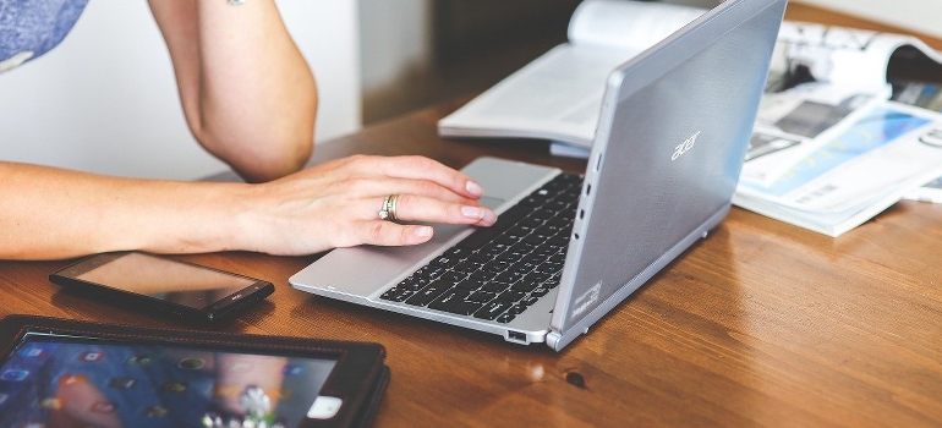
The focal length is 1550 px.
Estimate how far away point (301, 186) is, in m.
1.082
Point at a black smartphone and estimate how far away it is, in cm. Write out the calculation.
Location: (164, 285)
Edges: (49, 275), (267, 295)
Span in the image = √((267 - 49)² + (295 - 275)²) = 219 px
Physical span ≈ 13.9 cm
Depth = focal length · physical span / span in the image = 1550 · 13.9 / 219 = 98.4 cm
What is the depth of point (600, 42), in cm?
144.4
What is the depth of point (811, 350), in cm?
93.6
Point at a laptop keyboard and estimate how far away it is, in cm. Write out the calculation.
Location: (500, 258)
Edges: (388, 300), (581, 185)
Span in the image = √((581 - 388)² + (300 - 185)²) = 225 px
Physical span ≈ 14.5 cm
Depth = focal length · physical span / span in the image = 1550 · 14.5 / 225 = 99.9 cm
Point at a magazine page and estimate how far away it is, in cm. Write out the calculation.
Location: (541, 98)
Edges: (443, 135), (629, 56)
Span in the image = √((629 - 443)² + (135 - 56)²) = 202 px
Physical span ≈ 16.9 cm
Depth = focal length · physical span / span in the image = 1550 · 16.9 / 202 = 129.7 cm
